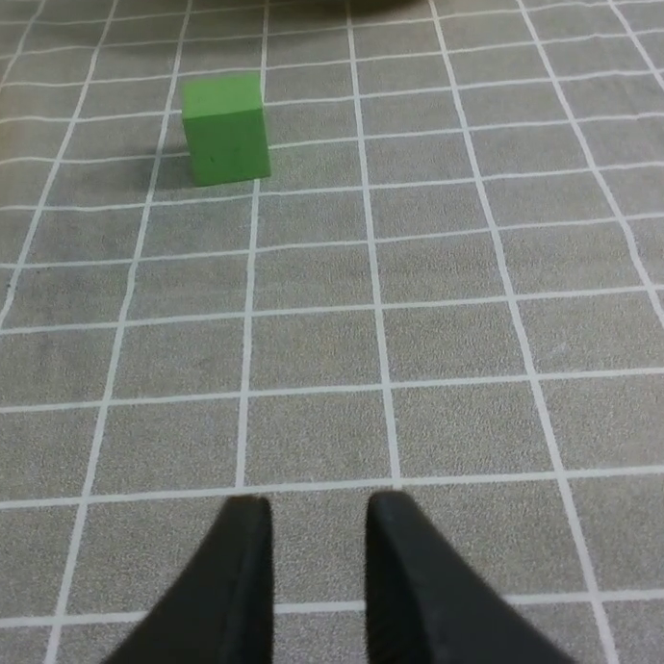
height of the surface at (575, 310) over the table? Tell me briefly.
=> Relative to the table, the height of the surface at (575, 310) is 0 millimeters.
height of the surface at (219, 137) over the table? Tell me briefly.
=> Relative to the table, the height of the surface at (219, 137) is 25 millimeters.
